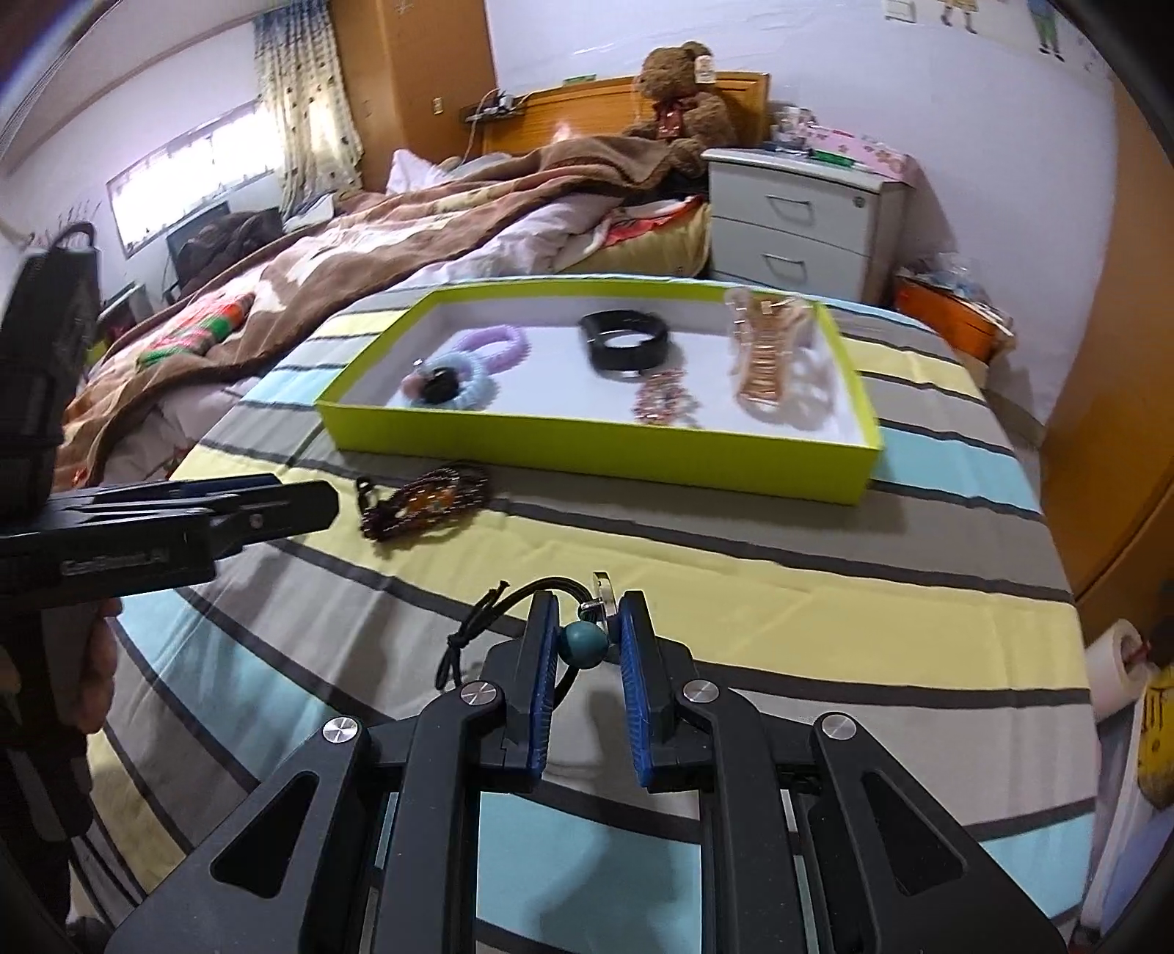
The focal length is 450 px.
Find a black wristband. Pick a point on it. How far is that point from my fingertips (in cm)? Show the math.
Where the fingertips would meet: at (587, 618), depth ~ 12.9 cm
Black wristband: at (646, 356), depth ~ 24.0 cm
Ahead = object depth - fingertip depth = 24.0 - 12.9 = 11.1 cm
Right of the fingertips ~ 3.3 cm
Down from the fingertips ~ -11.2 cm
Total distance = sqrt(ahead**2 + right**2 + down**2) = sqrt(11.1**2 + 3.3**2 + (-11.2)**2) = 16.1 cm
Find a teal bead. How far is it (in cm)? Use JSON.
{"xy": [580, 641], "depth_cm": 10.8}
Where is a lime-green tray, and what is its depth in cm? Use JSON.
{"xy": [784, 465], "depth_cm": 16.7}
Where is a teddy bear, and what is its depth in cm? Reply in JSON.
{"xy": [690, 120], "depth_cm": 80.8}
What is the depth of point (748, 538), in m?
0.17
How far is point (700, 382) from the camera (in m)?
0.24
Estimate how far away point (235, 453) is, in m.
0.25
